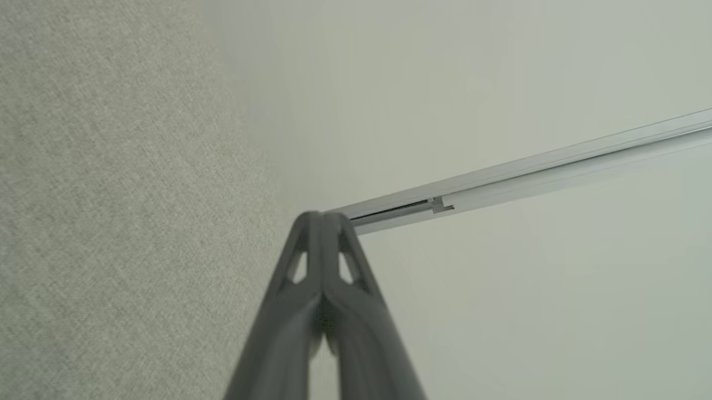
Relative to the camera, the point at x=186, y=144 sits at a depth of 26.5 centimeters.
The distance from the point at x=656, y=266 to the point at x=652, y=5 is 37.1 centimeters.
Seen from the camera, the point at x=656, y=266 lies at a depth of 67.6 centimeters.
